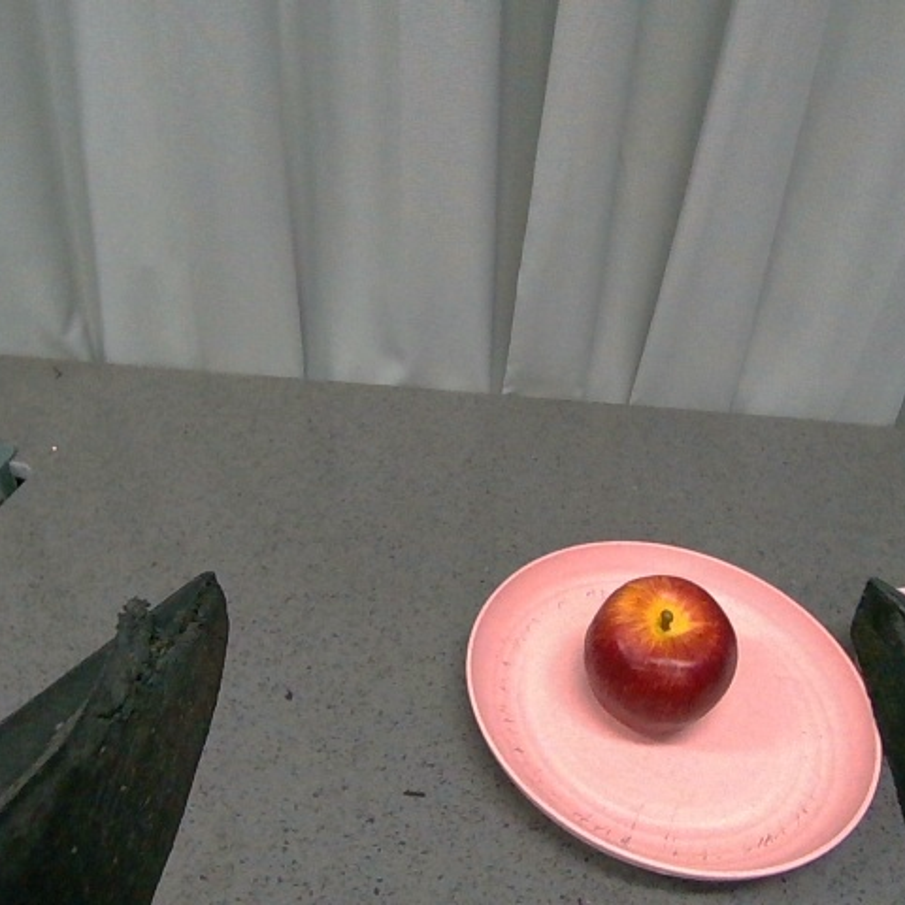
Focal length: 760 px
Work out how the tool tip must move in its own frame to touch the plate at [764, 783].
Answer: Right by 147 mm, then down by 274 mm, then forward by 176 mm
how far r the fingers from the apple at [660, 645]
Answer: 305 mm
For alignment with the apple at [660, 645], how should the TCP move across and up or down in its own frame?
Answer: Right by 90 mm, then down by 205 mm
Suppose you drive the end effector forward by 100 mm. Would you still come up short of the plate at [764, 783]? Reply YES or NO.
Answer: YES
